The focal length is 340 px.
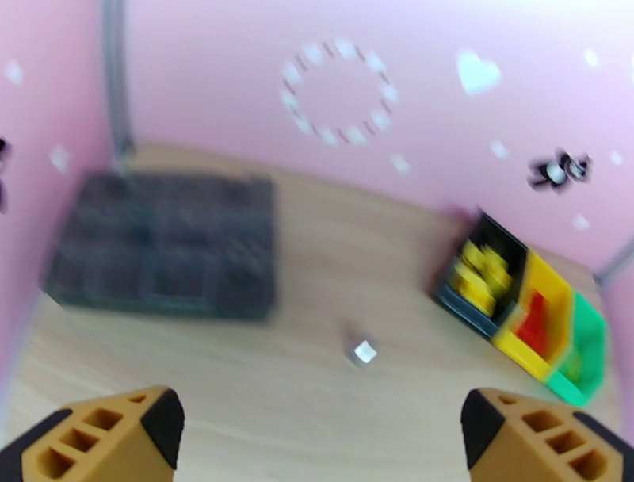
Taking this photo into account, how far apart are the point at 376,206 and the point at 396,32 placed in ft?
0.949

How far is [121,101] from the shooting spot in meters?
0.462

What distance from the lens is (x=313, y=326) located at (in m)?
0.402

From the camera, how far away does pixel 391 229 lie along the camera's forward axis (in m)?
0.532

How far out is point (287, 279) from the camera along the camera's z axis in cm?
43.2

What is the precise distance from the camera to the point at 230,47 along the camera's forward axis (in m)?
0.405

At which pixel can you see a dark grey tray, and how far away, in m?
[163, 245], 0.351 m

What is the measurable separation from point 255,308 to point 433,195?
0.396 m

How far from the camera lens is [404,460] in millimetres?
319

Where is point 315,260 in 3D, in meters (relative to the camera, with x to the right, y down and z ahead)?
(-0.006, 0.017, 0.461)

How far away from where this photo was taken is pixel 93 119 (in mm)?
428

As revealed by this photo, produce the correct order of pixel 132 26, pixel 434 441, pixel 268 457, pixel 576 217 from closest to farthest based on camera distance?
pixel 268 457, pixel 434 441, pixel 132 26, pixel 576 217

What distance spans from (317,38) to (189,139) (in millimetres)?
286

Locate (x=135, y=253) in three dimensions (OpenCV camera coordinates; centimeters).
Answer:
(-21.0, 0.6, 33.6)

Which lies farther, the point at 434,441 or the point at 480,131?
the point at 480,131

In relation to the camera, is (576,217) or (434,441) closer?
(434,441)

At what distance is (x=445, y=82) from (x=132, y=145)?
54.7cm

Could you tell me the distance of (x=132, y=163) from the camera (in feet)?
1.597
